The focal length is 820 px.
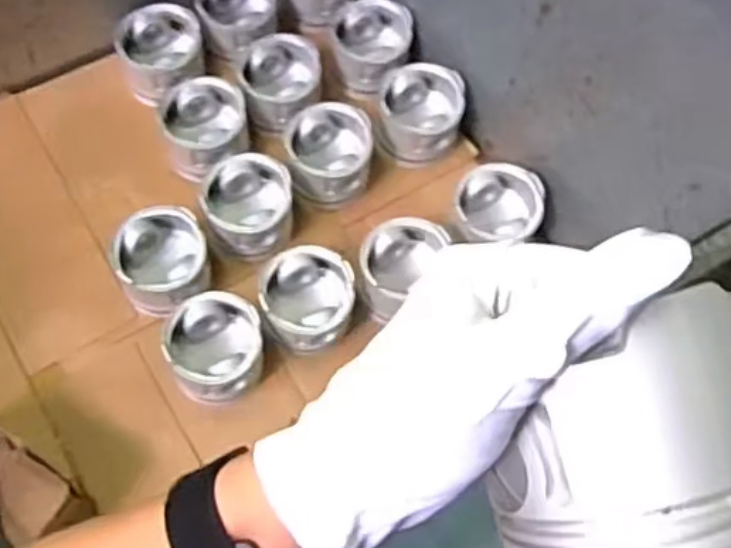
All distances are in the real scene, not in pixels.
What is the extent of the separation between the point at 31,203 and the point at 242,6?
0.37m

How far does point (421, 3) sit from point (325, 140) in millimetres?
208

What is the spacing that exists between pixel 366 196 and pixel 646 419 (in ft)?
2.56

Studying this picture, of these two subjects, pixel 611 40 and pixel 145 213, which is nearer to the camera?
pixel 611 40

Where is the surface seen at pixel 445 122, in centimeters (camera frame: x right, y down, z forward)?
(9.5, -18.1, 97.9)

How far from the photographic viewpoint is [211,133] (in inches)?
38.05

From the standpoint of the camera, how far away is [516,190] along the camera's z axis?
0.97 meters

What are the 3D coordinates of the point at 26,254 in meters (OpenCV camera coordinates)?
(-0.412, -0.024, 0.986)

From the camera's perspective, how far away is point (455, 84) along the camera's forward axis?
100.0 centimetres

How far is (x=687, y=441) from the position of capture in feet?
0.86

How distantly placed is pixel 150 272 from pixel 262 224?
0.14 m

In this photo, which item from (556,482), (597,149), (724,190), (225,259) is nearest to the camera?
(556,482)

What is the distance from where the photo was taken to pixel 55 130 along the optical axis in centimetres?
103.6

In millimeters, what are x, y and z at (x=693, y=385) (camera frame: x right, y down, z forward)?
(102, 35, 261)

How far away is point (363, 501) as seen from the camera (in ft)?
0.86

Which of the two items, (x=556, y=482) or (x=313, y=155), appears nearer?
(x=556, y=482)

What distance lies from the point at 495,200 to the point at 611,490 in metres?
0.73

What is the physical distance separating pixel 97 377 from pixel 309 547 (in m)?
0.72

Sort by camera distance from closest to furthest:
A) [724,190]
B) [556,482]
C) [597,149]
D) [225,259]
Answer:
[556,482], [724,190], [597,149], [225,259]

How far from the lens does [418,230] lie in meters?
0.93

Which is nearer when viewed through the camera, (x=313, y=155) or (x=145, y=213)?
(x=145, y=213)

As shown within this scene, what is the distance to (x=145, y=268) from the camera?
0.92 metres

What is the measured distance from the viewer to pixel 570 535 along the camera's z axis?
0.888 ft
